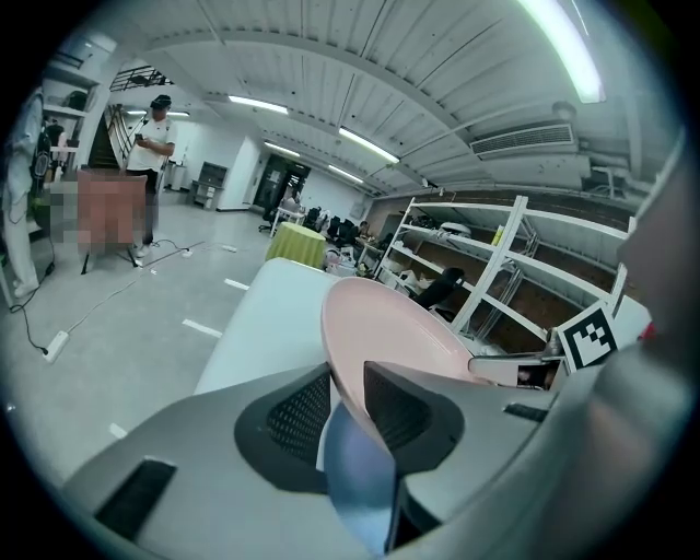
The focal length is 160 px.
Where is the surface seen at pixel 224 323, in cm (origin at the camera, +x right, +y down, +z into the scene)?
(-102.3, 36.4, 115.0)

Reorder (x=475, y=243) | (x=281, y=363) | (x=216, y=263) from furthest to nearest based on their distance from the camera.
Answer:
(x=216, y=263) > (x=475, y=243) > (x=281, y=363)

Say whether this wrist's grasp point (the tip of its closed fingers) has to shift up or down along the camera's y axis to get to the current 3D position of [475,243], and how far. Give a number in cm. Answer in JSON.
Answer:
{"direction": "up", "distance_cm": 41.7}

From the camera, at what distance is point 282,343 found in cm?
27.1

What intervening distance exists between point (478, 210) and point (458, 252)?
878 millimetres

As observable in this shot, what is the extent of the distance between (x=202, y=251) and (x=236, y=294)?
111.2 cm

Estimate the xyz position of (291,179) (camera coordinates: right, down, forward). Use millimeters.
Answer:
(-2194, -3750, 5534)

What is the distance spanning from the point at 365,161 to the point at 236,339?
209.06 inches

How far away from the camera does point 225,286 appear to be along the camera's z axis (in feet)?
5.08

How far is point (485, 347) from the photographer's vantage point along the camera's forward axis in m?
1.13

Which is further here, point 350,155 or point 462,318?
point 350,155

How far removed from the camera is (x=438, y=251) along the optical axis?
2.74 m

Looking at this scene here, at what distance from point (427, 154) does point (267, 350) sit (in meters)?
3.77

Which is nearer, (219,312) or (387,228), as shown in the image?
(219,312)

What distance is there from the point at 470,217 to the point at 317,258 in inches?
84.39

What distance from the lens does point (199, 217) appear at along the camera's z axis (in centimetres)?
298.0

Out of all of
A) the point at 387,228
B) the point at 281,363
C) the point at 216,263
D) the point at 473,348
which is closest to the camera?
the point at 281,363

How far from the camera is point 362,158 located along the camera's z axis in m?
4.03

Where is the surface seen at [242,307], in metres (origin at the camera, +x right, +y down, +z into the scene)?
(-0.218, 0.059, 0.300)

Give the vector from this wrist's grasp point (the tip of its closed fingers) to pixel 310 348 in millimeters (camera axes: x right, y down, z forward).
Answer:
(-82, 76, 181)

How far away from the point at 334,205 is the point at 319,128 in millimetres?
3087

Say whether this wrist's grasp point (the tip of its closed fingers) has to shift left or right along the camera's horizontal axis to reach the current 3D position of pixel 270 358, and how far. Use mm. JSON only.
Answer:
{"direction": "left", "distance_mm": 133}

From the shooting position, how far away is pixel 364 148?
3387 mm

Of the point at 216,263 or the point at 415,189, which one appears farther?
the point at 415,189

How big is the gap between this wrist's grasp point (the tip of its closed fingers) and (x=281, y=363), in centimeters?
18.7

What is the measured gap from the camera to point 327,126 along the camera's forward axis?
9.284ft

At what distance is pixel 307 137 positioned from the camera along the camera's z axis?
12.394 ft
